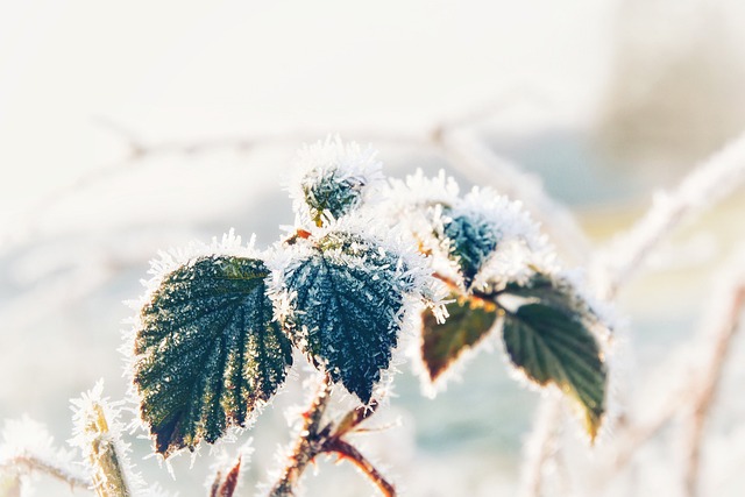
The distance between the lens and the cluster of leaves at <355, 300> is 24.0 cm.
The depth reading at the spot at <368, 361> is 23.6 cm.
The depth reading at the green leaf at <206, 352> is 24.6 cm.
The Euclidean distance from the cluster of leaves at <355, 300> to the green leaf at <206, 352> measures 3.4 cm.
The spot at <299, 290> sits 23.8 cm from the camera.
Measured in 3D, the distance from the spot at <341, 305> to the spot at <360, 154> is 3.9 cm.
